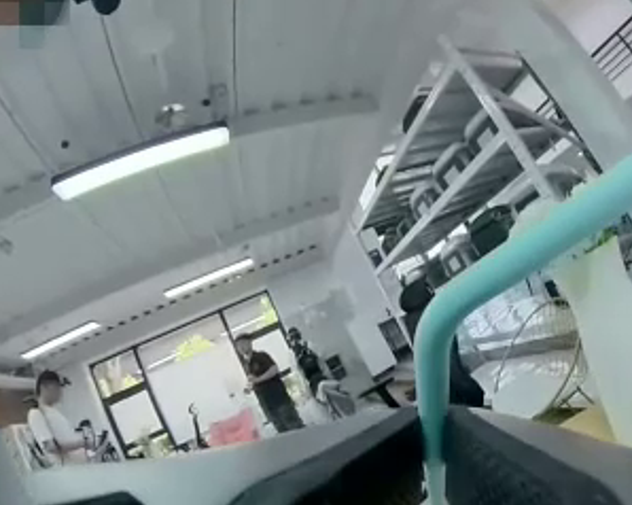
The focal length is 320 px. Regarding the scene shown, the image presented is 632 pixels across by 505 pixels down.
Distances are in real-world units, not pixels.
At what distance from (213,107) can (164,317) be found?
361.0cm

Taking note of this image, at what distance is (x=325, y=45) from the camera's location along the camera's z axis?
217.9 centimetres

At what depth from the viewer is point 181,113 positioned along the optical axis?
6.149 ft

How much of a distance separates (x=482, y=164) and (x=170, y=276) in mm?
4038

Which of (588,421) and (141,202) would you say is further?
(141,202)

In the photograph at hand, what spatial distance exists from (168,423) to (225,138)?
14.244 ft

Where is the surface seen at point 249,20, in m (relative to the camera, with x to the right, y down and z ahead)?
(-0.500, -1.400, 1.818)

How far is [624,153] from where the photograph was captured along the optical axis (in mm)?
922

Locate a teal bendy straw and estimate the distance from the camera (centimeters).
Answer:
(537, 238), 6.3 centimeters

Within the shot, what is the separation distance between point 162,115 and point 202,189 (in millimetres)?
1457

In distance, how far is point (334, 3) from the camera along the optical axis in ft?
6.076

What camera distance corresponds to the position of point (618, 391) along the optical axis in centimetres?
19.5

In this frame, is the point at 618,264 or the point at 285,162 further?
the point at 285,162

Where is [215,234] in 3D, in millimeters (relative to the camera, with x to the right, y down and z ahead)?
(-1262, -220, 4190)

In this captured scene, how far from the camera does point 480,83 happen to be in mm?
1127

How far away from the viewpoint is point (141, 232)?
11.385ft

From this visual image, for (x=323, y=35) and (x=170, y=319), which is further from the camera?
(x=170, y=319)

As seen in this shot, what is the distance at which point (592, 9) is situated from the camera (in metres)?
3.839
